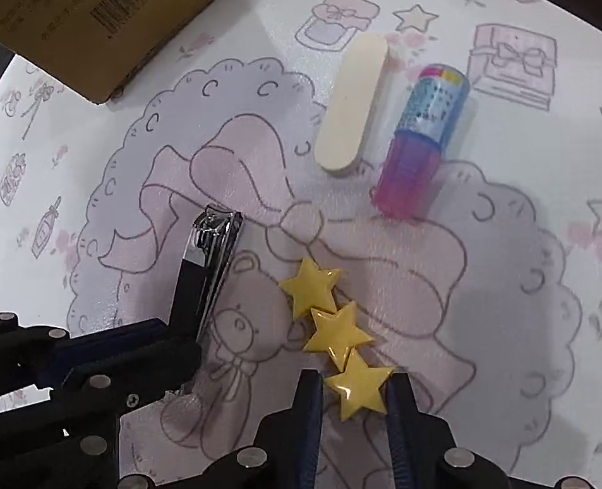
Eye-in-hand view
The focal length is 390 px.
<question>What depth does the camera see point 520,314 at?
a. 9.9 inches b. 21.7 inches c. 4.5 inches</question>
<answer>c</answer>
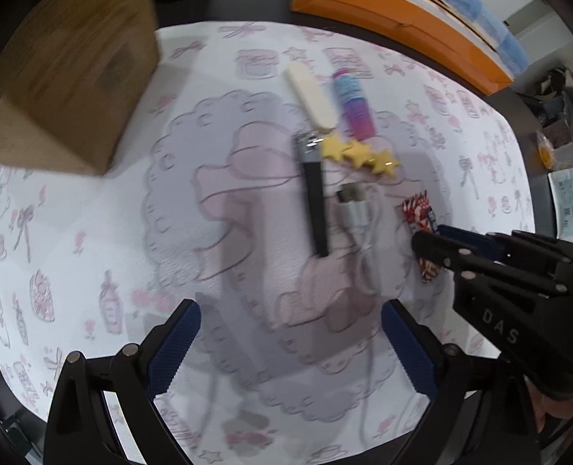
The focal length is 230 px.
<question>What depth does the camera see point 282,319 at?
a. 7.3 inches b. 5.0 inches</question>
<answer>b</answer>
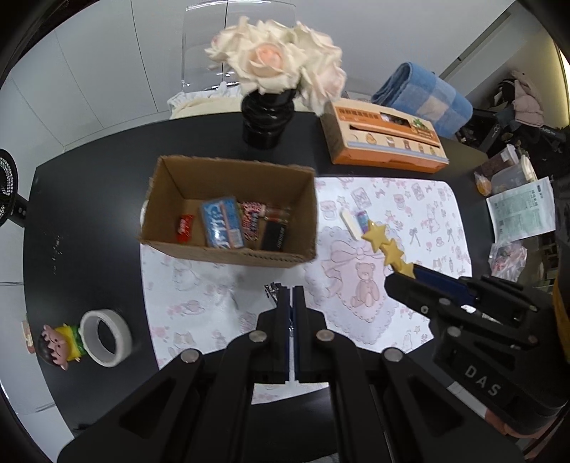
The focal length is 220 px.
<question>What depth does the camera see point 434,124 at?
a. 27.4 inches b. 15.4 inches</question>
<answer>a</answer>
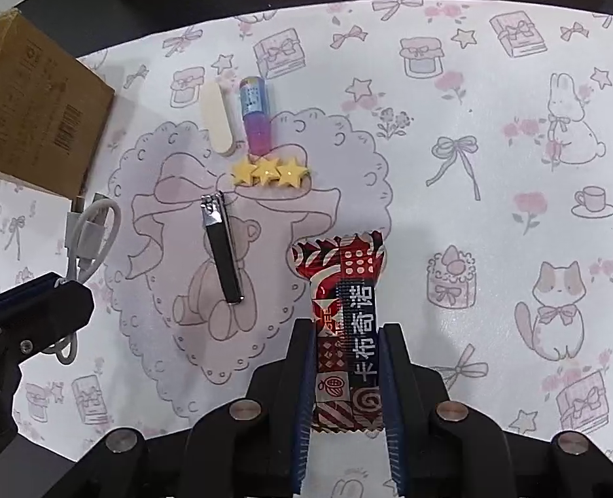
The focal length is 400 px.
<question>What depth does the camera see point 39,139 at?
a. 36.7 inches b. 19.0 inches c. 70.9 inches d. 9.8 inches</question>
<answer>d</answer>
